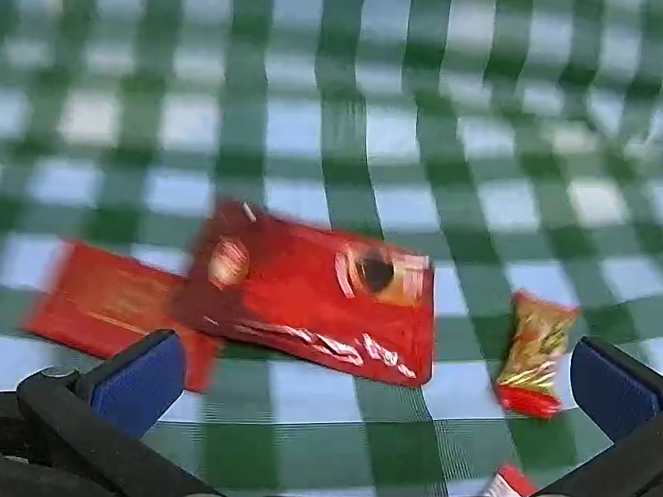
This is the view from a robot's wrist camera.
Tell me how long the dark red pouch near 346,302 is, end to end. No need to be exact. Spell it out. ten centimetres
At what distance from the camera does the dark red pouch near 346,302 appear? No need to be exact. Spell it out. twenty-four centimetres
